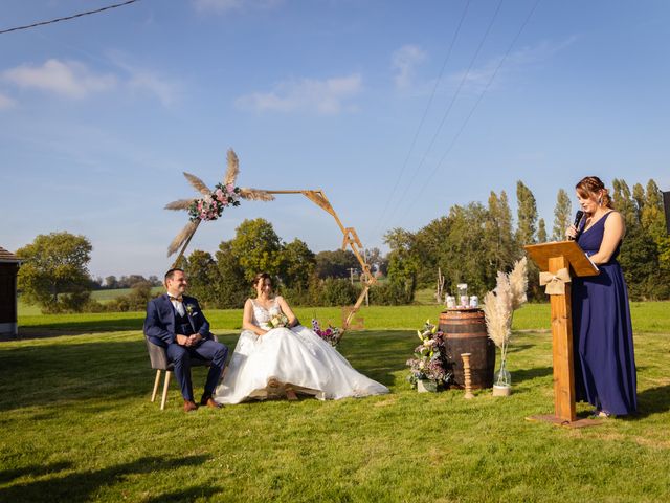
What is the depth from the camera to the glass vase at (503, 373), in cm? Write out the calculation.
Edge pixels: (505, 360), (502, 386)
Real size across the line of sight ≈ 32.1 cm
Size in pixels = √((505 − 502)² + (386 − 360)²) = 26 px
Focal length ≈ 580 px
Depth = focal length × real size ÷ size in pixels = 580 × 32.1 ÷ 26 = 716.1 cm
